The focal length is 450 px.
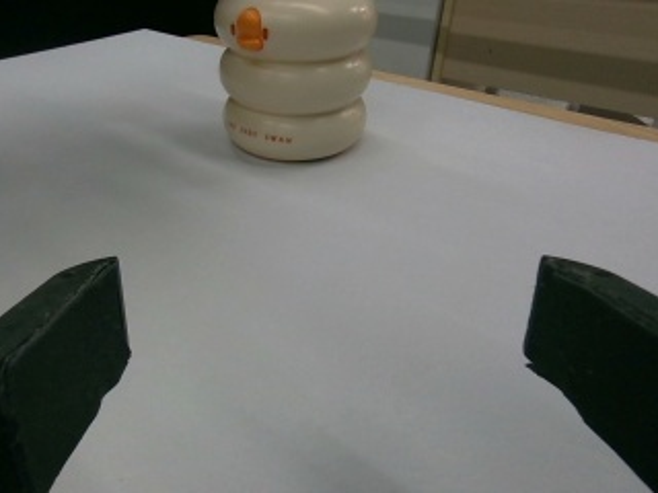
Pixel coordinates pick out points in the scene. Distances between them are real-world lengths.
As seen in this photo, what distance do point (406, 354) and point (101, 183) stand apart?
21.5cm

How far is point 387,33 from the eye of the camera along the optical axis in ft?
4.79

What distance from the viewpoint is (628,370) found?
7.7 centimetres

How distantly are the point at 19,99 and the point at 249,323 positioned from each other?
1.183 feet

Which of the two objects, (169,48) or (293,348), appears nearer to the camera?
(293,348)

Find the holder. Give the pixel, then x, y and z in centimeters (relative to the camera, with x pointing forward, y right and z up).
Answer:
(295, 79), at (27.1, -2.1, 10.2)

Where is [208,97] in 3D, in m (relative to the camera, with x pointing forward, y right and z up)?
(0.404, -0.112, 0.138)

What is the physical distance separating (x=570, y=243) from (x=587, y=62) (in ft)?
4.08

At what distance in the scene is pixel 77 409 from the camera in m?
0.07

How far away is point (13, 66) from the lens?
1.511ft

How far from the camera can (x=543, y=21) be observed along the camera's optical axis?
1.25m

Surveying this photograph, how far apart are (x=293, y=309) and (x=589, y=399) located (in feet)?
0.42

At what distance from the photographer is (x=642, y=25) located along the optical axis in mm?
1153

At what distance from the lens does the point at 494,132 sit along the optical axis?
36.6cm

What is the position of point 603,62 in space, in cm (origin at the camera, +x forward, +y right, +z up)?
(123.1, 71.1, 48.0)

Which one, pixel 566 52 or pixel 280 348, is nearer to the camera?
pixel 280 348

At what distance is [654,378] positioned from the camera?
0.07 m

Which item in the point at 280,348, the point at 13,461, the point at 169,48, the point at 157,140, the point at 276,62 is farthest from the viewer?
the point at 169,48
